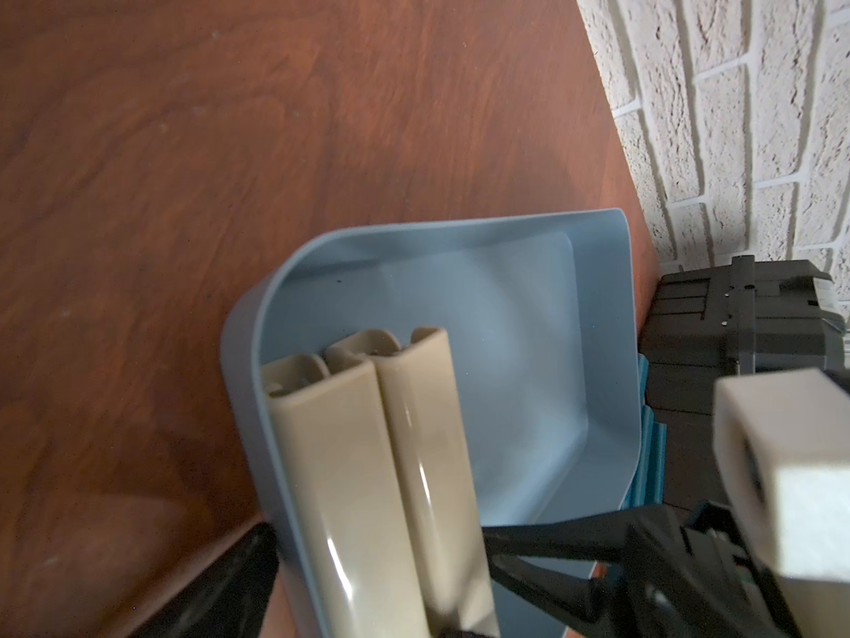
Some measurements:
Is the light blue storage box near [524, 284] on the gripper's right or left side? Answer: right
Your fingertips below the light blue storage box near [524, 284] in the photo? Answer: yes
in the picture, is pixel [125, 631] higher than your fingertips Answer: no
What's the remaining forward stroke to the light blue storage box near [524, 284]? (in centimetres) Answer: 14.6 centimetres
